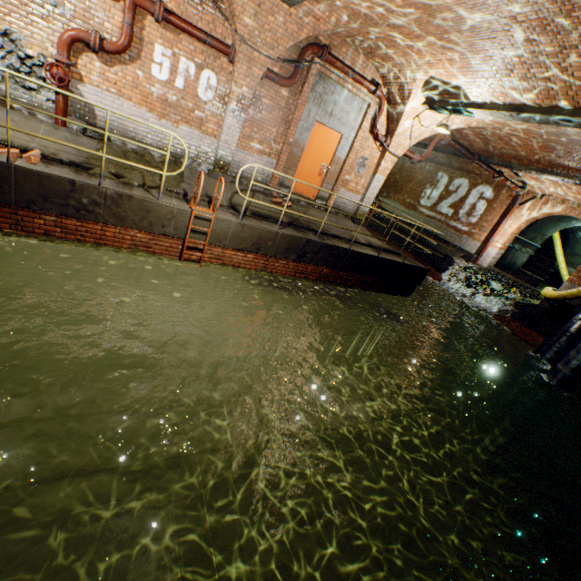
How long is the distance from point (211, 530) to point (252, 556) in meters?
0.99

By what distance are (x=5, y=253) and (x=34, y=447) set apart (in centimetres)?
385

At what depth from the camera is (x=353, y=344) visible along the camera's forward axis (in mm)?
11500

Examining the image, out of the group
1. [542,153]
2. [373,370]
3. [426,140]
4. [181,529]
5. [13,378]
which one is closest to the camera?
[181,529]

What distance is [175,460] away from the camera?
6.76 meters

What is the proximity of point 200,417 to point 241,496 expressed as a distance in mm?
2132

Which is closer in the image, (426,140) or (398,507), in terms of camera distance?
(398,507)

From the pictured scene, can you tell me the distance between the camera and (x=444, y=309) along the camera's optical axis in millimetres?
14969

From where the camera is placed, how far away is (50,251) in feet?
16.8

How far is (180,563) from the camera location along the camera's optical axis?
17.5ft

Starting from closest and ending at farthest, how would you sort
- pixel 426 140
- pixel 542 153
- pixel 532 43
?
pixel 532 43
pixel 542 153
pixel 426 140

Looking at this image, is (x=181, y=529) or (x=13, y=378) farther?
(x=13, y=378)

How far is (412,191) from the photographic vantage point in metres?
20.0

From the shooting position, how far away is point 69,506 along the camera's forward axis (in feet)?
17.8

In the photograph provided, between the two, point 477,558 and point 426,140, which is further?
point 426,140

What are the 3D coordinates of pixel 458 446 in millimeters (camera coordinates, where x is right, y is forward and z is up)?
(6358, 10969, -5879)

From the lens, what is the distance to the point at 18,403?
242 inches

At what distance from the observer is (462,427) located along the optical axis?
11812mm

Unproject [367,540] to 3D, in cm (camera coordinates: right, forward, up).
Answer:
(185, 700, -602)

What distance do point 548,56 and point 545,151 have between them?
5477 millimetres

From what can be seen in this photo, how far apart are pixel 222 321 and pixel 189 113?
17.7 ft

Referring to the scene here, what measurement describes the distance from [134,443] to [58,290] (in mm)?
3765

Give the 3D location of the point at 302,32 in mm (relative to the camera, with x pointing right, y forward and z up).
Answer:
(273, 6465, 5748)
